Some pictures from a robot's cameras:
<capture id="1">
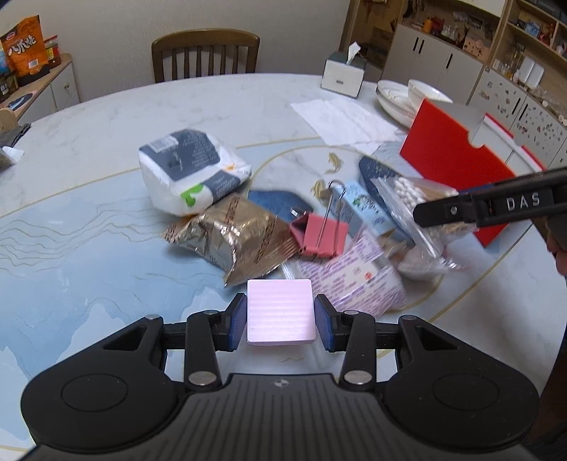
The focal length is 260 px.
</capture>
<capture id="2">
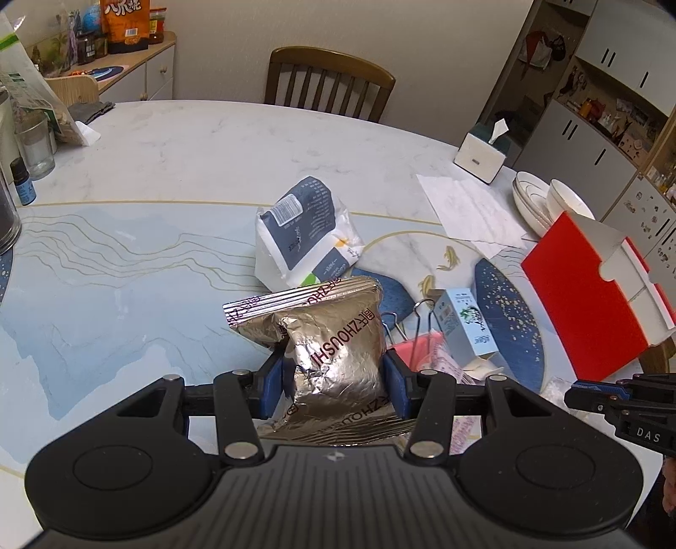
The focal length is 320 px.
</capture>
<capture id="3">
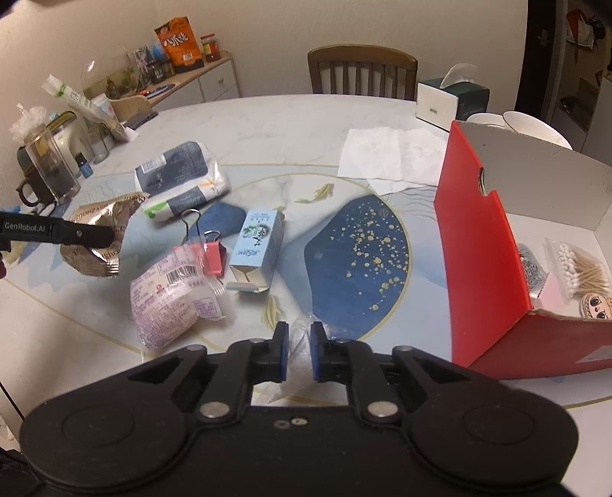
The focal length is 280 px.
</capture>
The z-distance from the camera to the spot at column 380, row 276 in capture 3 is 25.2 centimeters.
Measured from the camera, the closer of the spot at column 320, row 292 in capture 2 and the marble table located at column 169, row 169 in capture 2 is the spot at column 320, row 292 in capture 2.
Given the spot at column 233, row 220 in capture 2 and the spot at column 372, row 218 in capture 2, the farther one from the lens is the spot at column 372, row 218 in capture 2.
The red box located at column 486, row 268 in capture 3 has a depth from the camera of 15.5 centimeters.
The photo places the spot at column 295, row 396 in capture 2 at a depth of 12.0 centimeters.
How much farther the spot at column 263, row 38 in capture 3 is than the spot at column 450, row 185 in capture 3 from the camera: 70.6 centimeters.
